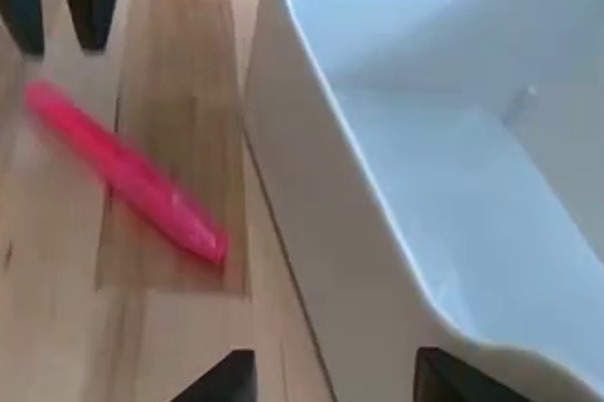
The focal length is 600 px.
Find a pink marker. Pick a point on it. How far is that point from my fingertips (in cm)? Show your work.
Where the fingertips would meet: at (344, 371), depth ≈ 10.9 cm
Pink marker: at (137, 183), depth ≈ 17.8 cm
Ahead = object depth − fingertip depth = 17.8 − 10.9 = 6.9 cm
Right of the fingertips ≈ -5.5 cm
Down from the fingertips ≈ -4.5 cm
Total distance = √(ahead² + right² + down²) = √(6.9² + (-5.5)² + (-4.5)²) = 9.9 cm
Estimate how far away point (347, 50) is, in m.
0.241
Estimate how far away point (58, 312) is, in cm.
15.2
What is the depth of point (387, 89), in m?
0.256
